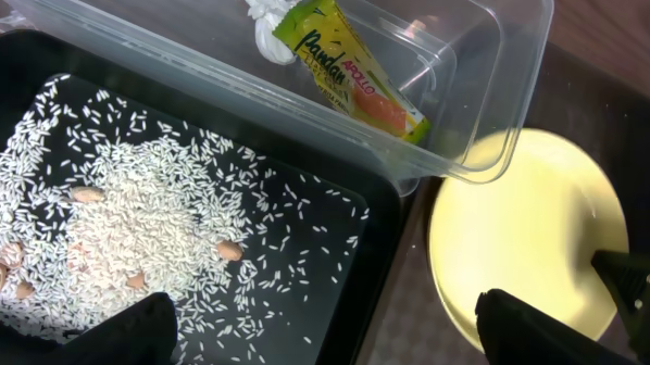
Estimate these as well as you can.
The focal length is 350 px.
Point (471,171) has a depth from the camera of 18 cm.
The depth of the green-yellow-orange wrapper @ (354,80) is 26 cm.
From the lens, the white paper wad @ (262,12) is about 25 cm away.
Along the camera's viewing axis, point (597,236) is 31 cm out.
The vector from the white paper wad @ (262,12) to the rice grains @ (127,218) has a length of 17 cm.
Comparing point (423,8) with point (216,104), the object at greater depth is point (423,8).
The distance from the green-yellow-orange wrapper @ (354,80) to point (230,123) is 9 cm.
